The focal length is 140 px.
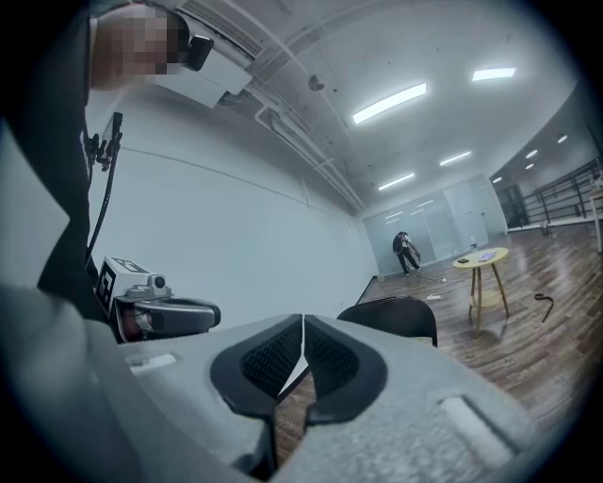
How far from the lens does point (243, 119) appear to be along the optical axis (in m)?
1.488

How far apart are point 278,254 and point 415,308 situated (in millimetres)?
1208

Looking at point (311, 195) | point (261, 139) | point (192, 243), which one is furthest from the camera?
point (311, 195)

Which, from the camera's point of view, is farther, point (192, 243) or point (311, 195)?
point (311, 195)

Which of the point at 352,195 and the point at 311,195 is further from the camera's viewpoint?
the point at 352,195

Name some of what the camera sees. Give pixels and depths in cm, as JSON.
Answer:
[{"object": "dark curve", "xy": [401, 315], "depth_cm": 42.5}]

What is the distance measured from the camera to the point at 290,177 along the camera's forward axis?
80.46 inches

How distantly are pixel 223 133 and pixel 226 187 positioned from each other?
2.400 ft

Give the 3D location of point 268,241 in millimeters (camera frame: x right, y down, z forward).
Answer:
(-339, -20, 1350)

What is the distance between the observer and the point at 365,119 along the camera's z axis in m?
1.407

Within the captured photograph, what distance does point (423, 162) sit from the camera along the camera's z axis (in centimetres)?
352.5

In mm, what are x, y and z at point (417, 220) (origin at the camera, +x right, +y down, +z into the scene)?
(3752, -784, 3899)

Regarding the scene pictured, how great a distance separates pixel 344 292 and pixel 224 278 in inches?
79.69

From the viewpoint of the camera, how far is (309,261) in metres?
1.806

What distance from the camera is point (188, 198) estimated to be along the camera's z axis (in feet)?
2.707

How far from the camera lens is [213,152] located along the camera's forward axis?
1051mm

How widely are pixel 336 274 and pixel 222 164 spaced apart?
219.4 centimetres

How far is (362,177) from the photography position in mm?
4212
